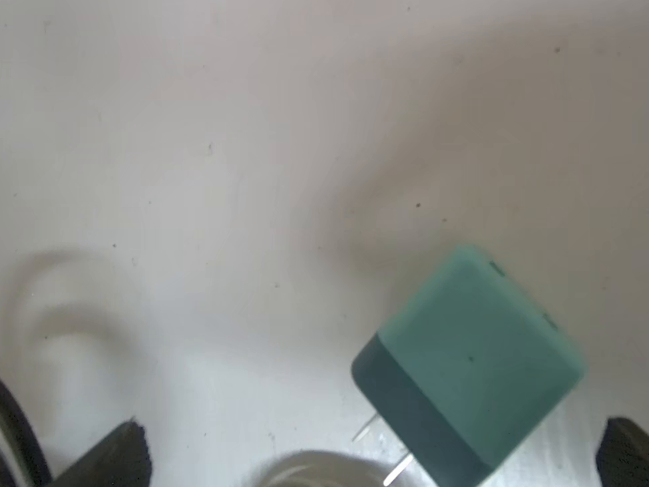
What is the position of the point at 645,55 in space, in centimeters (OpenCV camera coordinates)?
(8.9, -4.9, 11.3)

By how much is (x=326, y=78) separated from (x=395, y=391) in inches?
3.81

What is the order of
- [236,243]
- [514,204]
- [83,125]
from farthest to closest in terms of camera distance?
[83,125] > [236,243] > [514,204]

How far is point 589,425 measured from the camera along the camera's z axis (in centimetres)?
12.3

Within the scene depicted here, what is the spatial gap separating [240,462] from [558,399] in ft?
0.370

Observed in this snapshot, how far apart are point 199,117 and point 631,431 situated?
161 millimetres

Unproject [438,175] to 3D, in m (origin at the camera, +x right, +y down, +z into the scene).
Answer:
(0.036, -0.020, 0.138)

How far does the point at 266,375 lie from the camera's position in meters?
0.165

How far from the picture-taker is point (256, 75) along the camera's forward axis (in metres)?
0.164

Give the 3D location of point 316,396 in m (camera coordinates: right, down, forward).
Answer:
(-0.002, 0.047, 0.158)

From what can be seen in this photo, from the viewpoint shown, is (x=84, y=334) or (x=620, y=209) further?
(x=84, y=334)

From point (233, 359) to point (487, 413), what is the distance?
0.306ft

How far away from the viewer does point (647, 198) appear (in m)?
0.114

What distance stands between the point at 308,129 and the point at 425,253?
5.7cm

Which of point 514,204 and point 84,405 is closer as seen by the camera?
point 514,204

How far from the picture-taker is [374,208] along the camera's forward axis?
147 millimetres

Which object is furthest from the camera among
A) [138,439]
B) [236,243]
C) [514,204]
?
[236,243]

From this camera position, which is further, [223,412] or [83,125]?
[83,125]

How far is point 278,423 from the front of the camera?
164mm

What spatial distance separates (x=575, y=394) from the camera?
4.88 inches

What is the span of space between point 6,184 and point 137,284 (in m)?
0.092

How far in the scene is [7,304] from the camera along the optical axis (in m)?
0.221

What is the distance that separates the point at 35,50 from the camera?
0.704 ft
